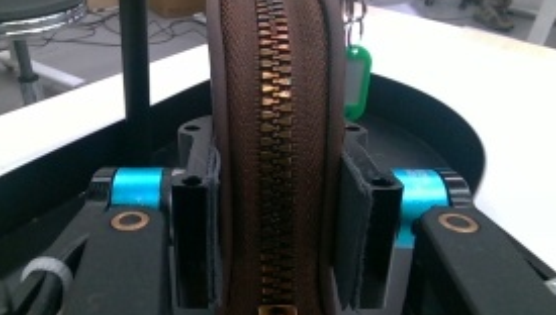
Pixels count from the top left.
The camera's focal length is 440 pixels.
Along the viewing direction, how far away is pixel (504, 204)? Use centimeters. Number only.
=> 23.9
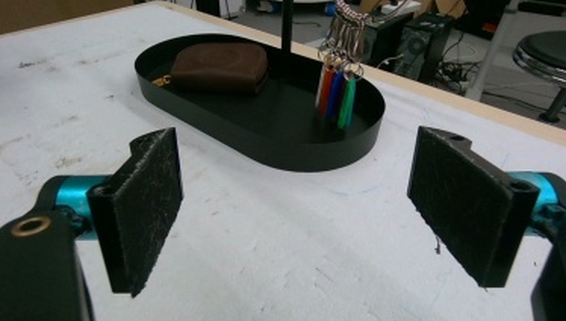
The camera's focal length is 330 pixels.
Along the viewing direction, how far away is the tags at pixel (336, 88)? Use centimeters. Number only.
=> 29.8
